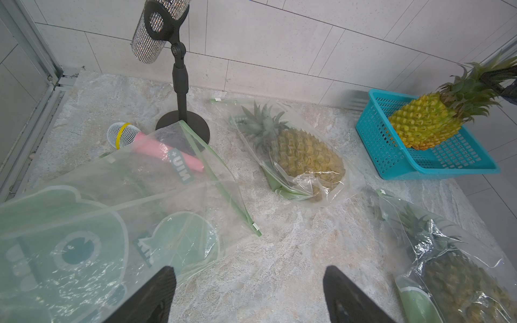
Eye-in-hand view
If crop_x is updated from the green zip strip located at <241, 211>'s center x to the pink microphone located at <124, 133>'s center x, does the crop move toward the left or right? left
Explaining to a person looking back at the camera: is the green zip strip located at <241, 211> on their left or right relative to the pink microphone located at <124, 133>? left
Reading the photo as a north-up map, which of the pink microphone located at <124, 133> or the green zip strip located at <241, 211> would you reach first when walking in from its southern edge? the green zip strip
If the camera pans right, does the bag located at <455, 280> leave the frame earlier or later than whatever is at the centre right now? later
